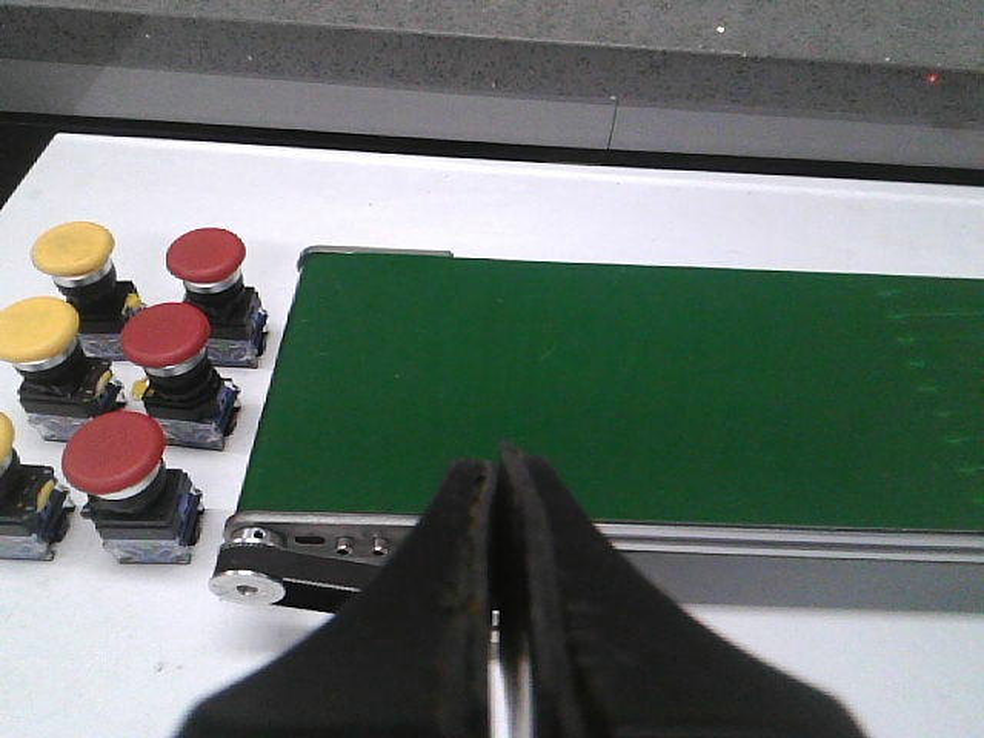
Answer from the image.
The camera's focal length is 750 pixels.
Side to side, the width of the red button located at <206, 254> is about 37 mm.
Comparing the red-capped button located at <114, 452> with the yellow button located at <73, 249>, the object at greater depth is the yellow button.
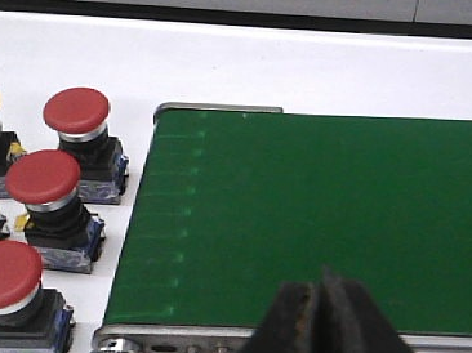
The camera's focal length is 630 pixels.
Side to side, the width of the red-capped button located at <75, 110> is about 37 mm.
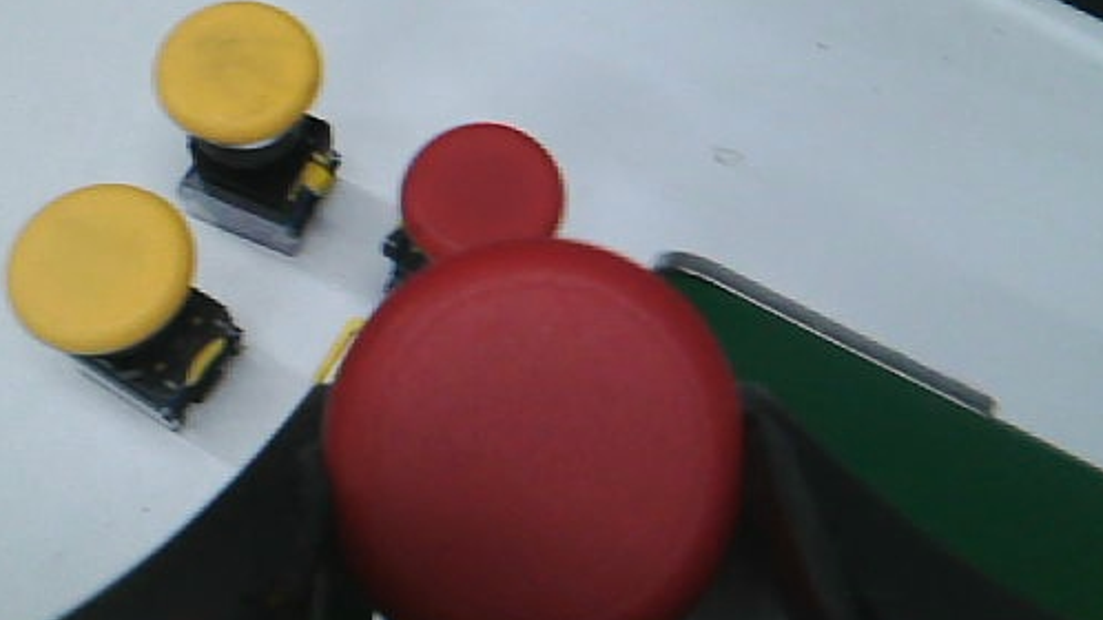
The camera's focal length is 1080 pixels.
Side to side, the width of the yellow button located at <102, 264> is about 36 mm.
